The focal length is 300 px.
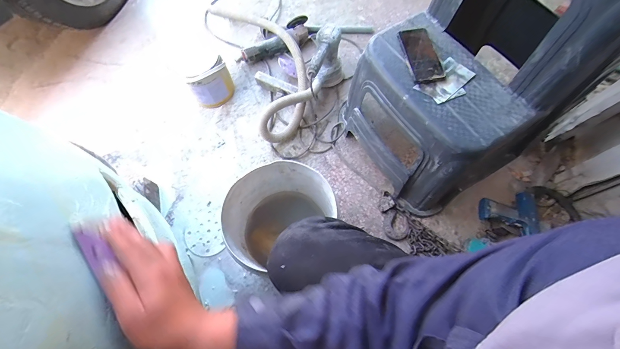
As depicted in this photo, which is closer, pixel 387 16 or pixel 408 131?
pixel 408 131

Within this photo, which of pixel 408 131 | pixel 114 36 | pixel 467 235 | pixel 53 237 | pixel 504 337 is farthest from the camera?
pixel 114 36

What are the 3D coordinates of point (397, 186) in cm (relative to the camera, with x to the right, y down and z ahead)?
(25.5, 3.6, 85.8)

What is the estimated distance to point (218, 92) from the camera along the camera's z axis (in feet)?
3.521

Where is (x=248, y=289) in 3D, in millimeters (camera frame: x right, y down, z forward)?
(-172, 325, 835)

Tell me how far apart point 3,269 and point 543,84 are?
0.895 metres

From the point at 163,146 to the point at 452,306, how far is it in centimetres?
103.5

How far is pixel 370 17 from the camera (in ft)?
4.216

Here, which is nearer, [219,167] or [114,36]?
[219,167]

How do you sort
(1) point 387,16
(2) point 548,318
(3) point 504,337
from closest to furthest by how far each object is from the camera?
(2) point 548,318
(3) point 504,337
(1) point 387,16

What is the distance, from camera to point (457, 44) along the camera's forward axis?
73.0 cm

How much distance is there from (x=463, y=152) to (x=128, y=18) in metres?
1.635

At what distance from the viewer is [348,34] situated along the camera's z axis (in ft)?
4.034

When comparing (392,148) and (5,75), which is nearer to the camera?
(392,148)

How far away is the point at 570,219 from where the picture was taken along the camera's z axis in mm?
872

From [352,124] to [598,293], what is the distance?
78.4 cm

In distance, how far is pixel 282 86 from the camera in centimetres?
105.1

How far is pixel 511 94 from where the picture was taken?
66.8 centimetres

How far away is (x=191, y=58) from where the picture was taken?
1.224 m

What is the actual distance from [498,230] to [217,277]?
0.832m

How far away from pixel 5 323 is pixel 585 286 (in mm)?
425

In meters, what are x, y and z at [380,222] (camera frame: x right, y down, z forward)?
(0.215, 0.146, 0.900)

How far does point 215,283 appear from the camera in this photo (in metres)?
0.850
